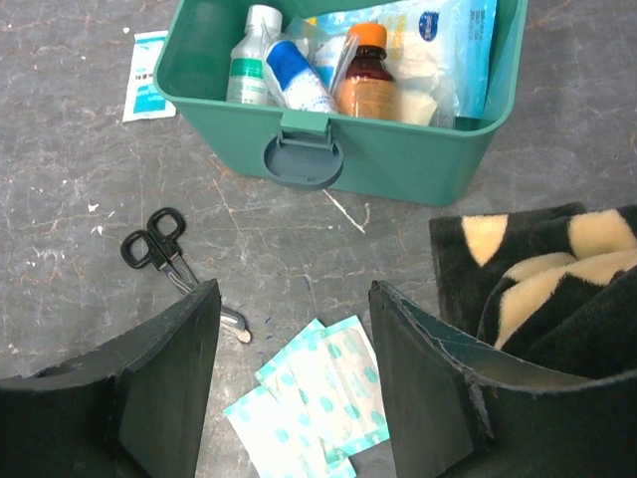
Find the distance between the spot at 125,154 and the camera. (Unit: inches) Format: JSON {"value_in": 16.0}
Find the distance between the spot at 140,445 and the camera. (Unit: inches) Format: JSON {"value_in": 2.9}
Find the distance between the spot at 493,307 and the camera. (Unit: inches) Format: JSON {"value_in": 11.1}
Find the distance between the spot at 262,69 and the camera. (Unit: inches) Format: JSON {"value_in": 12.6}
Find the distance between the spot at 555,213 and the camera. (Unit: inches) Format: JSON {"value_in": 12.3}
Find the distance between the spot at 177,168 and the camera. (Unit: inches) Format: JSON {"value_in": 15.5}
